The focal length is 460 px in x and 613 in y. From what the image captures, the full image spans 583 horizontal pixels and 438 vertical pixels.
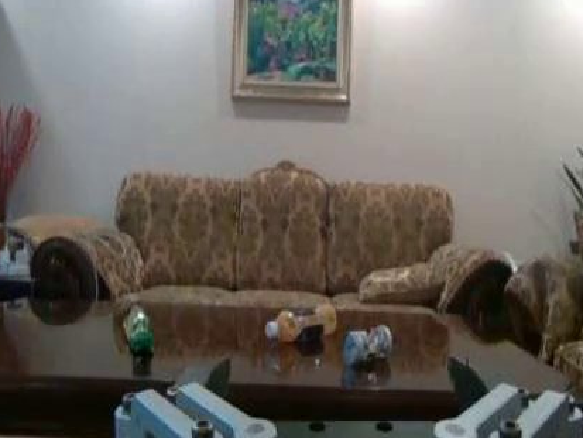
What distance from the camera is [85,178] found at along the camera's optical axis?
3173mm

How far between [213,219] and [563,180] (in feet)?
7.683

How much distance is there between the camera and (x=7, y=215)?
3.188 metres

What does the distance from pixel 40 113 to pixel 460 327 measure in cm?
293.7

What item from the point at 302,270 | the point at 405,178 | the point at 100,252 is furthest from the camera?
the point at 405,178

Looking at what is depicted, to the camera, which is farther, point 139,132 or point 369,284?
point 139,132

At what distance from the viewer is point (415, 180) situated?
10.089ft

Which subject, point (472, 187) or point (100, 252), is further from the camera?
point (472, 187)

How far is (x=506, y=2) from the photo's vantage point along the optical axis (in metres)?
3.035

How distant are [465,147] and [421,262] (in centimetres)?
79.5

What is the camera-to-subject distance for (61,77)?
3.185m

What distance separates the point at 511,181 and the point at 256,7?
6.401ft

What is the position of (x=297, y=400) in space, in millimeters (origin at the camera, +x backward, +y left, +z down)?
(-931, -14, 276)

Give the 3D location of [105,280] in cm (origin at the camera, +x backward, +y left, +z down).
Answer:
(-226.7, 89.8, 22.3)

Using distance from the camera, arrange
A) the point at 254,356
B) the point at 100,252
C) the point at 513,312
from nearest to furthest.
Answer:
the point at 254,356
the point at 513,312
the point at 100,252

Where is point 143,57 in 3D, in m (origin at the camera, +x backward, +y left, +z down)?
(-3.162, 0.998, -0.824)

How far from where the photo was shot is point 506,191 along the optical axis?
3038 millimetres

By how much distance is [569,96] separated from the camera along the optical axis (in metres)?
3.010

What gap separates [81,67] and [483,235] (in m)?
2.866

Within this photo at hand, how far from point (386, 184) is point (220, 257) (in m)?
1.070

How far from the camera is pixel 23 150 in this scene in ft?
10.163

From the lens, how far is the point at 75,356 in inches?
42.93

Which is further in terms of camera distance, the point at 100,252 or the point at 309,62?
the point at 309,62
